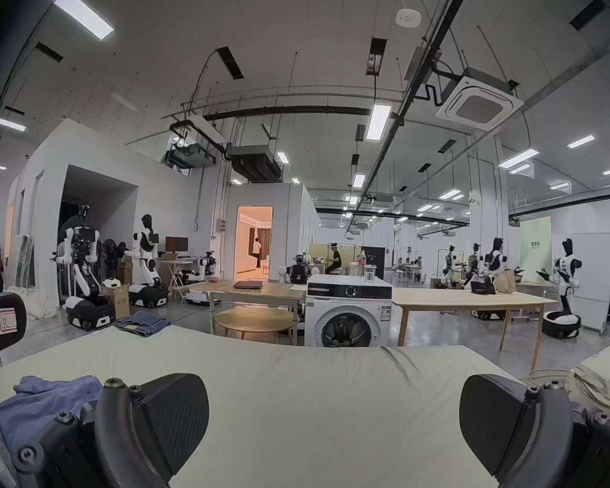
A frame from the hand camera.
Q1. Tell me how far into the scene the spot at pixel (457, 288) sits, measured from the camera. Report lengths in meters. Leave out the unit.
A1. 4.95

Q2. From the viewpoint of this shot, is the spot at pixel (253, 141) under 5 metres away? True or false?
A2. false

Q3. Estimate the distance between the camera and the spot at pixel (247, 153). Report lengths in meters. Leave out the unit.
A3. 5.16

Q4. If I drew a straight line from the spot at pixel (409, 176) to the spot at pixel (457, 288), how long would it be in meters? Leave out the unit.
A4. 5.46

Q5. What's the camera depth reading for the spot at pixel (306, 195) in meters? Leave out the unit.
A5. 7.25

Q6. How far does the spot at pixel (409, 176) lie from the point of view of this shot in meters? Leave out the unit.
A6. 8.58

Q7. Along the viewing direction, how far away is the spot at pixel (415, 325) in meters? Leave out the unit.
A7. 3.19

